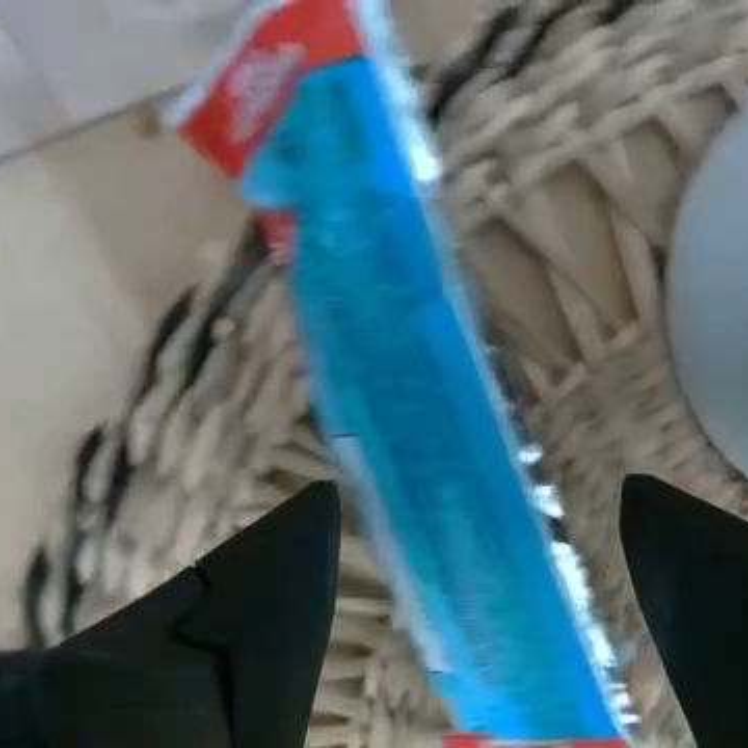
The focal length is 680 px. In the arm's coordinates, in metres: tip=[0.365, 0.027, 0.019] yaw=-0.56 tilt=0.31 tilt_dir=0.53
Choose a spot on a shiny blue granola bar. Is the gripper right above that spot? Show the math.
Shiny blue granola bar: pixel (410, 416)
Going straight down, the gripper lands at: (477, 498)
Offset right in the image ≈ -0.013 m
Offset up in the image ≈ 0.015 m
Image right, in the arm's axes = (cos(yaw), sin(yaw)) = (cos(-0.56), sin(-0.56)) = (0.847, -0.531)
Image up, in the arm's axes = (-sin(yaw), cos(yaw)) = (0.531, 0.847)
Move = offset right · image right + offset up · image up = -0.013 · (0.847, -0.531) + 0.015 · (0.531, 0.847) = (-0.003, 0.020) m
New position = tip + move = (0.365, 0.027) + (-0.003, 0.020) = (0.362, 0.047) m
Distance to move = √((-0.003)² + 0.020²) = 0.02022 m
Lined up (within 0.02 m)? 0.02022 ≥ 0.02, so no
